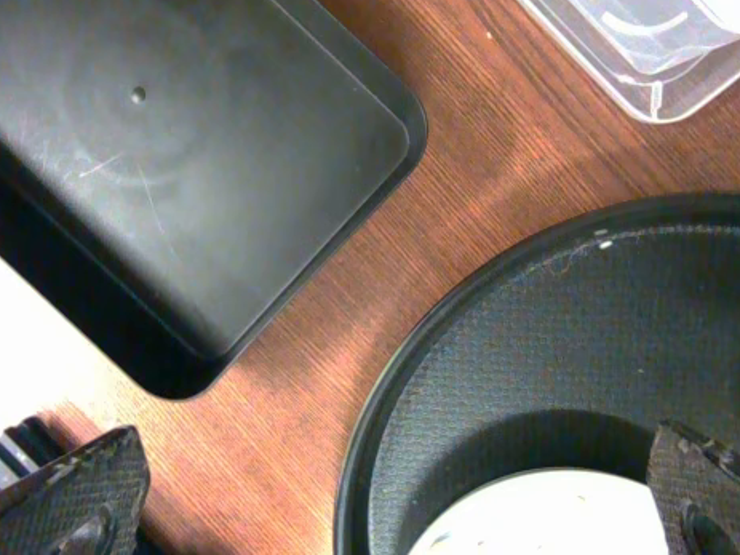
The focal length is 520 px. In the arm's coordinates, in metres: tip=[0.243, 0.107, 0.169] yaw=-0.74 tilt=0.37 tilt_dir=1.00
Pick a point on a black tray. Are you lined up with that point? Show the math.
Black tray: pixel (708, 312)
Where the gripper would land: (424, 302)
Error right in the picture ≈ 0.145 m
Error up in the picture ≈ -0.002 m
Picture right, in the arm's axes = (cos(yaw), sin(yaw)) = (cos(-0.74), sin(-0.74)) = (0.738, -0.674)
Picture up, in the arm's axes = (-sin(yaw), cos(yaw)) = (0.674, 0.738)
Move = error right · picture right + error up · picture up = 0.145 · (0.738, -0.674) + (-0.002) · (0.674, 0.738) = (0.106, -0.099) m
Target = tip + move = (0.243, 0.107) + (0.106, -0.099) = (0.349, 0.008) m
Distance to move = √(0.106² + (-0.099)²) = 0.145 m
Lined up (within 0.02 m)? 0.145 ≥ 0.02, so no
